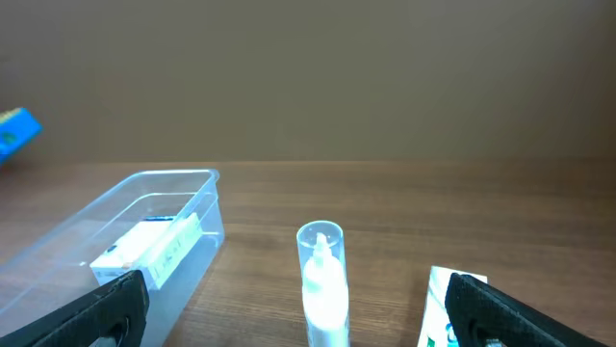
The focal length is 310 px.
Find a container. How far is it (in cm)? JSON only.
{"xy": [48, 278], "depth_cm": 30.4}
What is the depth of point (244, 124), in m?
0.633
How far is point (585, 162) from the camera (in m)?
0.505
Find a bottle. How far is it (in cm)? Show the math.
Pixel: (320, 234)
Edge pixels: (302, 286), (347, 282)
Apparent size = sqrt((347 - 302)**2 + (286 - 282)**2) = 45 px
True size ~ 2.9 cm
Depth = focal length * true size / apparent size = 310 * 2.9 / 45 = 20.0 cm
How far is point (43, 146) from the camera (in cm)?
79.8
